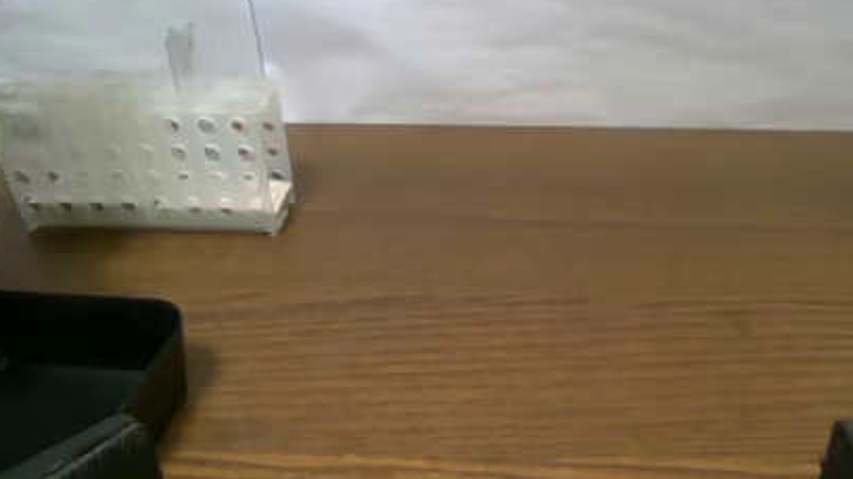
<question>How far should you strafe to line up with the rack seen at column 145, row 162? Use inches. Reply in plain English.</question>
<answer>To be in line with the rack seen at column 145, row 162, the fingertips should slide 9.8 in to the left.</answer>
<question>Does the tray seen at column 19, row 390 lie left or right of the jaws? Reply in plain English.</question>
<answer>For alignment with the tray seen at column 19, row 390, the direction of travel is left.</answer>
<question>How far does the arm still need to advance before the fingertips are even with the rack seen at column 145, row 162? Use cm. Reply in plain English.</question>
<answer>The approach depth from the fingertips to the rack seen at column 145, row 162 is about 32.3 cm.</answer>
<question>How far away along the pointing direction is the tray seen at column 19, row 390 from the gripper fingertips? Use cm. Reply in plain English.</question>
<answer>The tray seen at column 19, row 390 lies ahead of the gripper tips, along the gripper axis, by 15.9 cm.</answer>
